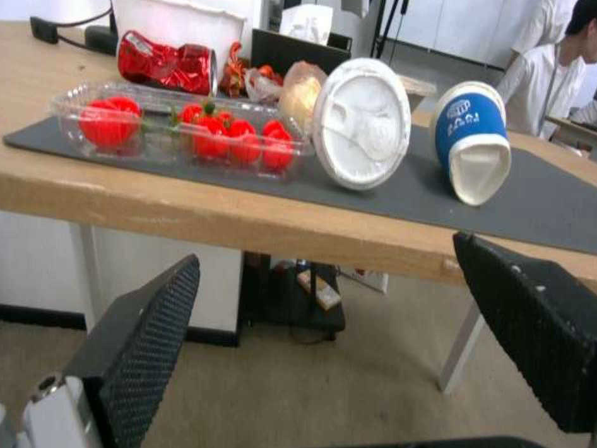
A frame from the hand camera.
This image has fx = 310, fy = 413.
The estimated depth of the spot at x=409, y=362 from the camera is 1.206 m.
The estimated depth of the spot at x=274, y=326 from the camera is 1.207 m.
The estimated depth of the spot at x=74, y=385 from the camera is 0.063 m.
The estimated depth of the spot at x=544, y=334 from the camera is 0.074 m.
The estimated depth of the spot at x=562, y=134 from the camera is 1.606 m.
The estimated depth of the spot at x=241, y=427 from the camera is 0.885 m.
